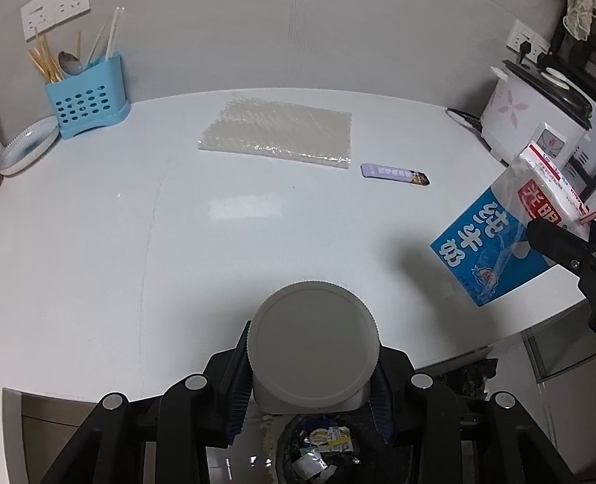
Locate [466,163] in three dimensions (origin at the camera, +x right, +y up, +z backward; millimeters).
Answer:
(308, 151, -452)

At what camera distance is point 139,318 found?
0.769 feet

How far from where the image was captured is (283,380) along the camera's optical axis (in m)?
0.074

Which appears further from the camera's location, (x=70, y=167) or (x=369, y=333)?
(x=70, y=167)

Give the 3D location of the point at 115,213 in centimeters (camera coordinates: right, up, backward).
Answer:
(-22.9, 3.9, -30.7)

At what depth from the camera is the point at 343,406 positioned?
8.0 cm

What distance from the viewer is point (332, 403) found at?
0.232ft

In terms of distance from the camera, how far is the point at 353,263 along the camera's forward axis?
29.4cm

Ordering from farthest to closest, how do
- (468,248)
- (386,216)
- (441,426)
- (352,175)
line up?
(352,175) > (386,216) > (468,248) > (441,426)

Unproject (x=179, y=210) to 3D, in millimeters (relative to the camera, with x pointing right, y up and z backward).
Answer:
(-138, 39, -316)

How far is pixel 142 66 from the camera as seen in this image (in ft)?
1.388

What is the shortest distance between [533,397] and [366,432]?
113.4cm

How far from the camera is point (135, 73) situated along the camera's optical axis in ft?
1.412

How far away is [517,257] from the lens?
14.1 cm

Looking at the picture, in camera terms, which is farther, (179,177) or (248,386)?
(179,177)

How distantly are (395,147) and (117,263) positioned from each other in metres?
0.434

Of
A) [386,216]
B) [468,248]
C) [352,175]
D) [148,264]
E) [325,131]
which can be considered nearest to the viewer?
[468,248]

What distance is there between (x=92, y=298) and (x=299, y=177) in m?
0.286

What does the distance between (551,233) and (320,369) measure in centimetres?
13.8

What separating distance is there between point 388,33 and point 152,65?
467 millimetres

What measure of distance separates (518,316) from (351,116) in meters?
0.423

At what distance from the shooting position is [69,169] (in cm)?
35.6
